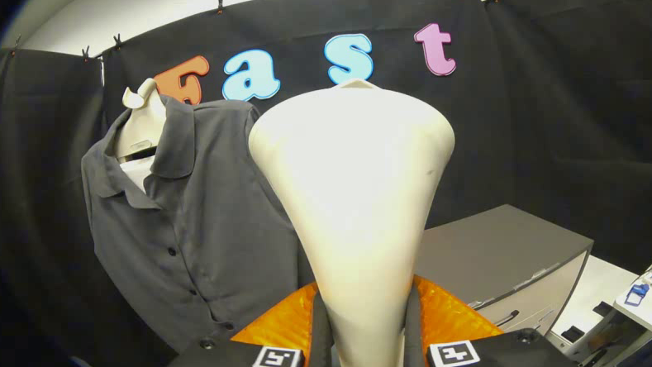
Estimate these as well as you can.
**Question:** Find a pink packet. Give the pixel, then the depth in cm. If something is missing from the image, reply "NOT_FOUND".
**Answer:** NOT_FOUND

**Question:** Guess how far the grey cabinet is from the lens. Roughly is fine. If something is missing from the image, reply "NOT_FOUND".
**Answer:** Roughly 41 cm.

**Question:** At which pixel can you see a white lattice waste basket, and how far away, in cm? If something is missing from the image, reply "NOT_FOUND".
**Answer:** NOT_FOUND

